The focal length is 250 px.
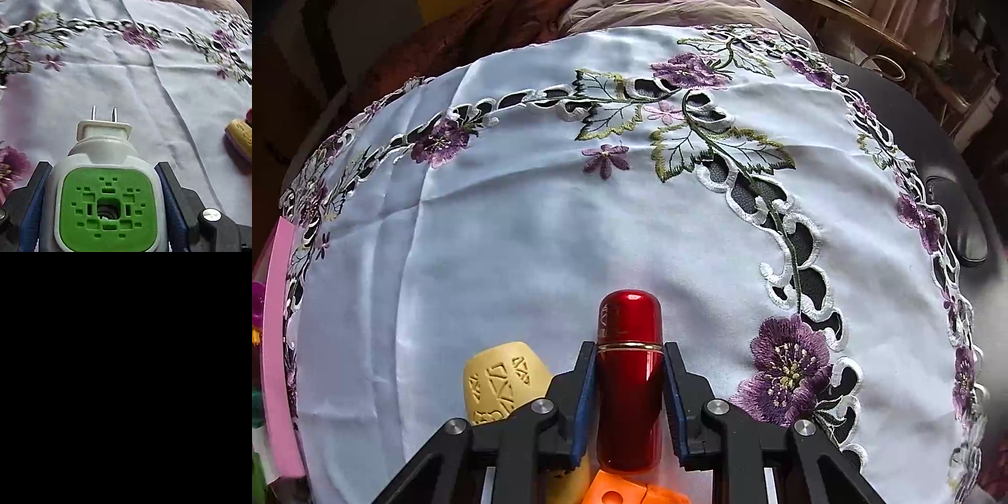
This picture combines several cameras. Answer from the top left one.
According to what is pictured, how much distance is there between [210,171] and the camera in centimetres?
25.1

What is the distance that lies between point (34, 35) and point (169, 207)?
0.282m

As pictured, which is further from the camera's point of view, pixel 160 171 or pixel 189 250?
pixel 160 171

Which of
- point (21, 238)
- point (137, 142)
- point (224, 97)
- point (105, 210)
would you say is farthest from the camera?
point (224, 97)

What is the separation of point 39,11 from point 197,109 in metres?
0.267

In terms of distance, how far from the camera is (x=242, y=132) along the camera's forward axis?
27.4cm

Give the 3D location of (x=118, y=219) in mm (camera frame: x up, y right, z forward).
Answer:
(-35, -2, 87)

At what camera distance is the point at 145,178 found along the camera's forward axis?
0.099 m

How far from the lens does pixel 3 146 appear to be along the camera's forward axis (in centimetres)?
19.9

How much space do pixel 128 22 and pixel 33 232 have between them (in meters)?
0.360

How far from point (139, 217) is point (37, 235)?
0.039 metres

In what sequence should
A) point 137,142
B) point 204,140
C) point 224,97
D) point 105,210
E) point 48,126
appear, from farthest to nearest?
point 224,97 → point 204,140 → point 137,142 → point 48,126 → point 105,210

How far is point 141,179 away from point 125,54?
0.832 ft

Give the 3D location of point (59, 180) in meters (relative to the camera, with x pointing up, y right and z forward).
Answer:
(-0.022, -0.026, 0.094)

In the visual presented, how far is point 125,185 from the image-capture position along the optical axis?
0.313ft

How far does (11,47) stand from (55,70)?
2.88 inches

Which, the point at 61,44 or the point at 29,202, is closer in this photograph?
the point at 29,202

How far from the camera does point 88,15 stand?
35.3 cm

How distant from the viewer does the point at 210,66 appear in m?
0.377

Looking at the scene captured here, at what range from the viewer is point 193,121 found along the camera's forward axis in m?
0.289

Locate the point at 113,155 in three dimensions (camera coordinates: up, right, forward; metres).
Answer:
(-0.013, -0.006, 0.107)

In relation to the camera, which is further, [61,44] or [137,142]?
[61,44]

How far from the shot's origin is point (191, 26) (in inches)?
17.47
